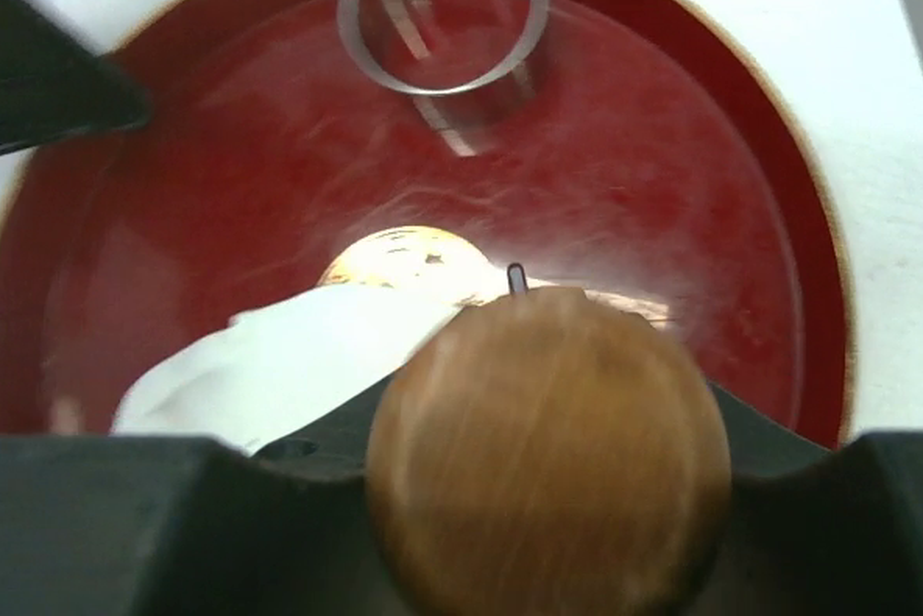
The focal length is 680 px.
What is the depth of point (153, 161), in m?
0.271
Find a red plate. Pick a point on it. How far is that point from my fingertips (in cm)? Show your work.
Where the fingertips would meet: pixel (550, 324), depth ≈ 14.9 cm
Red plate: pixel (644, 191), depth ≈ 24.8 cm
Forward = object depth - fingertip depth = 24.8 - 14.9 = 9.9 cm
Right of the fingertips ≈ 3.2 cm
Down from the fingertips ≈ -3.6 cm
Total distance = √(forward² + right² + down²) = √(9.9² + 3.2² + (-3.6)²) = 11.0 cm
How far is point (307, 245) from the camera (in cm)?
25.8
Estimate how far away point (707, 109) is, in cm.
25.0
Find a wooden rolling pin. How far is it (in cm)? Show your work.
Position in the image: (548, 451)
Edge pixels: (368, 452), (727, 452)
Apparent span = 727 - 368 = 359 px
Actual span ≈ 3.6 cm
Depth = focal length · actual span / apparent span = 680 · 3.6 / 359 = 6.8 cm
